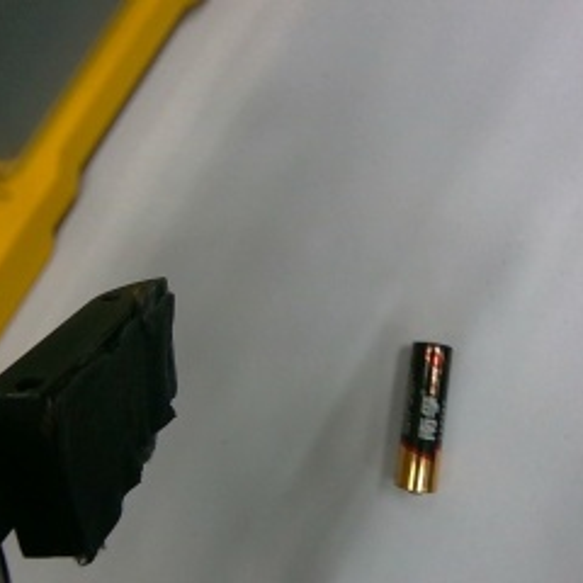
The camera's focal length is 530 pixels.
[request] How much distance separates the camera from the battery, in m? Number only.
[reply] 0.177
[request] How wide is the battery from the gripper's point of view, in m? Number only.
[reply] 0.014
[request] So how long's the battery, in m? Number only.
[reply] 0.049
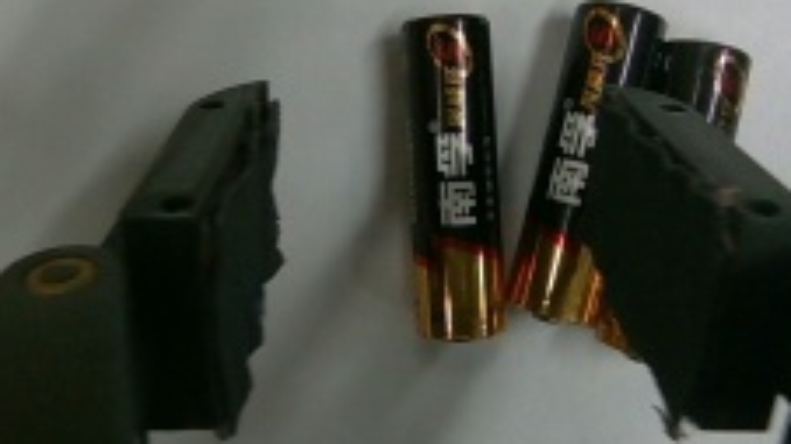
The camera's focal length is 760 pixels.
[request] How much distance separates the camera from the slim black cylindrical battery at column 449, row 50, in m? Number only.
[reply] 0.114
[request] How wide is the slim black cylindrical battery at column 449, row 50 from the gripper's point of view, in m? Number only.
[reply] 0.012
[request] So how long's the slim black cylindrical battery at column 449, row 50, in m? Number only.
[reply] 0.049
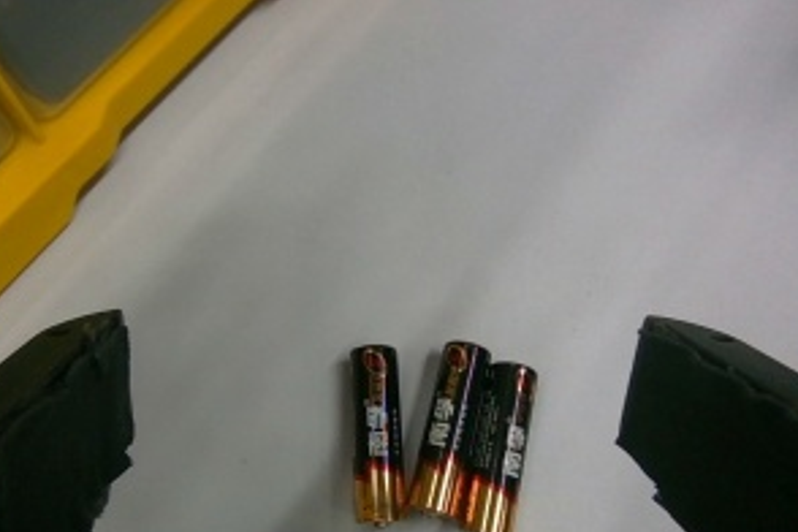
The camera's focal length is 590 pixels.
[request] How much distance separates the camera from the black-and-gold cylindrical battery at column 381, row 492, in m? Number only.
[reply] 0.159
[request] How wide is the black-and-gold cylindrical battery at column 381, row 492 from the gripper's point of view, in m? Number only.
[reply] 0.012
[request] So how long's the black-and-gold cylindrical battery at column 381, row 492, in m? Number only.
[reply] 0.049
